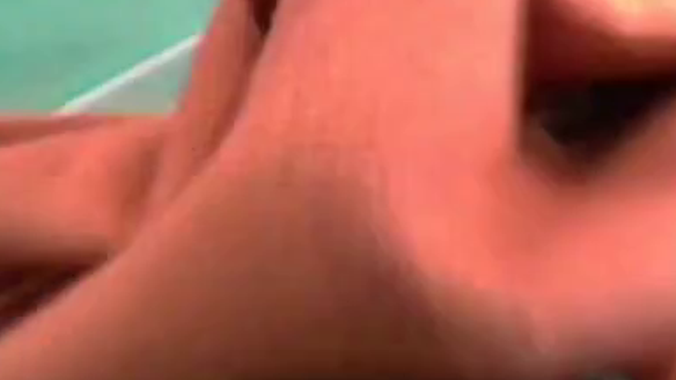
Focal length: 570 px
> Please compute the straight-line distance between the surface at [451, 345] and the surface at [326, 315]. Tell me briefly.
My estimate is 1.4 cm.
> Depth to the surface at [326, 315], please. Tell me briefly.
It's roughly 6.0 cm from the lens.
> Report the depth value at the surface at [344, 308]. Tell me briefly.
Its depth is about 6.0 cm.
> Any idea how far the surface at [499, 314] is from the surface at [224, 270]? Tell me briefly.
Around 3.0 cm.
